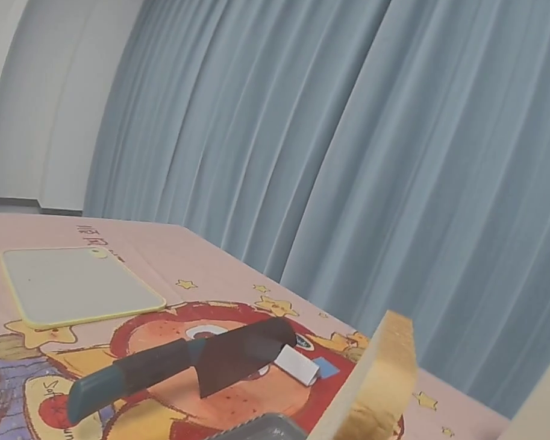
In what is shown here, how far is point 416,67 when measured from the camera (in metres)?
1.021

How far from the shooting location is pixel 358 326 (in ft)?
3.493

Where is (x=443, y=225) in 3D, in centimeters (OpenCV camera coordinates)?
(52.2, -0.1, 89.9)

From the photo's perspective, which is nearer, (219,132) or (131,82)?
(219,132)

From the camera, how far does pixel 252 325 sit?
310mm

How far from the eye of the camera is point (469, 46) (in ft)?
3.050

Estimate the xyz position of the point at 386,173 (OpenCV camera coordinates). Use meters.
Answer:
(0.380, -0.174, 1.067)

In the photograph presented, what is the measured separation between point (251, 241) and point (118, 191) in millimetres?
1776

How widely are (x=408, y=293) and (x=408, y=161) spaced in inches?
18.22

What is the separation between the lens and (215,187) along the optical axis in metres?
1.695

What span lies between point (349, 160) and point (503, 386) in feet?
3.089

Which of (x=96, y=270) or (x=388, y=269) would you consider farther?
(x=388, y=269)

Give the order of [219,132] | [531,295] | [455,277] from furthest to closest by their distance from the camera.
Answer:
[219,132], [455,277], [531,295]

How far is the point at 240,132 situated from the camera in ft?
5.360

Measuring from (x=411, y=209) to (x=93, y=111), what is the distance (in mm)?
3311

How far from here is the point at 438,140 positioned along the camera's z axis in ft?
3.142

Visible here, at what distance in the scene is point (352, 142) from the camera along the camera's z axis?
3.803 ft

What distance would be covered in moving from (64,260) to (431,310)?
3.118 ft

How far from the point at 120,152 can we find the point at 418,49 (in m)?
2.502

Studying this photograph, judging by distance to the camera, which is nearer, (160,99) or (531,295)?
(531,295)

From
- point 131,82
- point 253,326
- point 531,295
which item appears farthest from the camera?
point 131,82

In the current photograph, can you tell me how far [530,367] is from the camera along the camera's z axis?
2.094 feet

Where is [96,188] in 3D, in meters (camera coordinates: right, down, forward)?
(-1.794, -0.381, 3.081)
